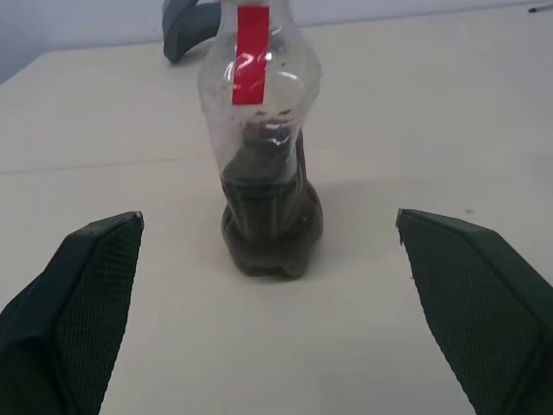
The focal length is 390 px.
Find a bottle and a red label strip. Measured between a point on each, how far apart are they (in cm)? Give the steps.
Bottle: pixel (259, 75), depth ≈ 14.0 cm
Red label strip: pixel (254, 18), depth ≈ 13.6 cm
Gap in the image plane ≈ 1.9 cm
Depth gap = 14.0 - 13.6 = 0.4 cm
Straight-line distance = √(gap in the image plane² + depth gap²) = √(1.9² + 0.4²) = 1.9 cm
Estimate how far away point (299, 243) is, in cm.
18.7
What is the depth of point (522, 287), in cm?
6.2
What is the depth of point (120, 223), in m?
0.090
